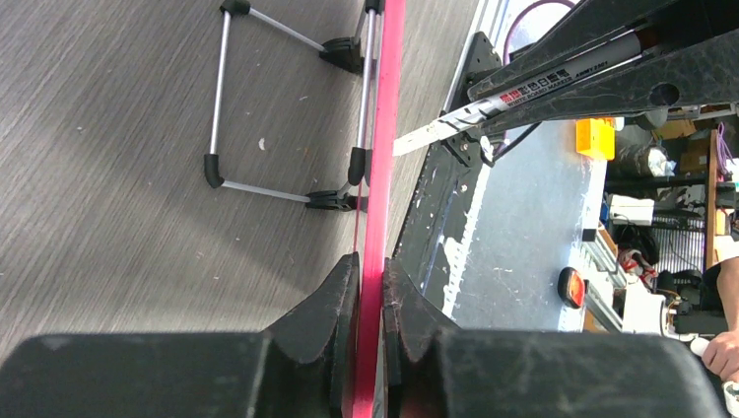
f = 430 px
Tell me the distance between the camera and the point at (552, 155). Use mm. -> Its depth is about 788mm.
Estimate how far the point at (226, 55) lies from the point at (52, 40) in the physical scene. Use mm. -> Somewhere around 114mm.
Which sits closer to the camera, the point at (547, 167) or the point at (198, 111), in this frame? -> That's the point at (198, 111).
